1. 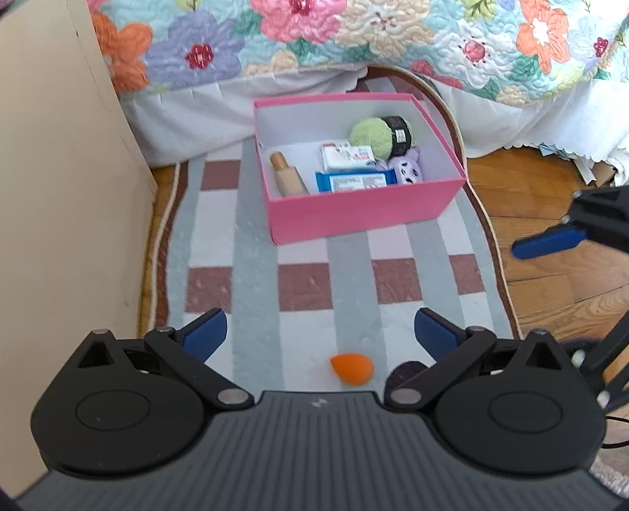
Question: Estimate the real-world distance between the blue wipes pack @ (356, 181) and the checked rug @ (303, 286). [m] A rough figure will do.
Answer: 0.17 m

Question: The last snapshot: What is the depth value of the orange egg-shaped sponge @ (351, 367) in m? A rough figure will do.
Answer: 0.33 m

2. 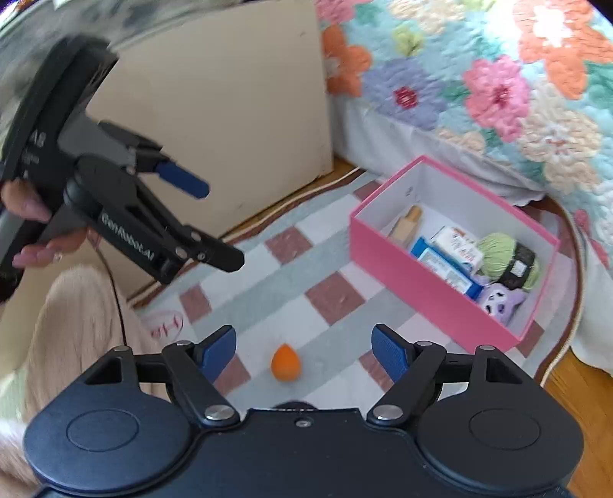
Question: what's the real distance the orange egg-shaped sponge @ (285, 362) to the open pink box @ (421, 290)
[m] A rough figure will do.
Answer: 0.20 m

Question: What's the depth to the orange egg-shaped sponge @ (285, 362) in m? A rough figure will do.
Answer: 0.35 m

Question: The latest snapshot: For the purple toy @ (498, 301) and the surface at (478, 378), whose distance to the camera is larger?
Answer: the purple toy @ (498, 301)

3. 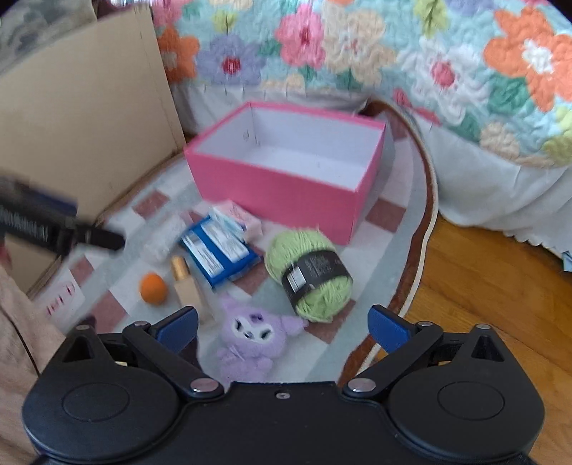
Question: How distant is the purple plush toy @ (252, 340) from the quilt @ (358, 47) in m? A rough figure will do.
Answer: 0.46 m

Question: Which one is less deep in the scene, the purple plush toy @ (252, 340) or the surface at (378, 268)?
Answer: the purple plush toy @ (252, 340)

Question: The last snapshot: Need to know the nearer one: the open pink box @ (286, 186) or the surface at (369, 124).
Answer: the open pink box @ (286, 186)

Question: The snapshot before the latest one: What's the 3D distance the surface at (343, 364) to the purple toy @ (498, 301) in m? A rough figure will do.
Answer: 0.25 m

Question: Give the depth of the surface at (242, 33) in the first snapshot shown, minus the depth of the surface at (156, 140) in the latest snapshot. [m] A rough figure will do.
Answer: -0.16 m

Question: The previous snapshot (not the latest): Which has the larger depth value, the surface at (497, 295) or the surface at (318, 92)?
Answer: the surface at (318, 92)

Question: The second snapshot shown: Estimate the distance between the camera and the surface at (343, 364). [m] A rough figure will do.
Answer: 0.37 m

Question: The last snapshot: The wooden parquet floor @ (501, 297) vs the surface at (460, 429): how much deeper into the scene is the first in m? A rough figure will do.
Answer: 0.27 m

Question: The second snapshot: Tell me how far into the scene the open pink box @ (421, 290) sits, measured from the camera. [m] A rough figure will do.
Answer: 0.36 m

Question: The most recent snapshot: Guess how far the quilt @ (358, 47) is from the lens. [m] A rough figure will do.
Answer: 0.33 m

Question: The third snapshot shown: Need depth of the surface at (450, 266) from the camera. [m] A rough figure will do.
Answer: 0.35 m

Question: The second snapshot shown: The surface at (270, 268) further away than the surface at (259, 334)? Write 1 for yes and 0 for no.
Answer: 1

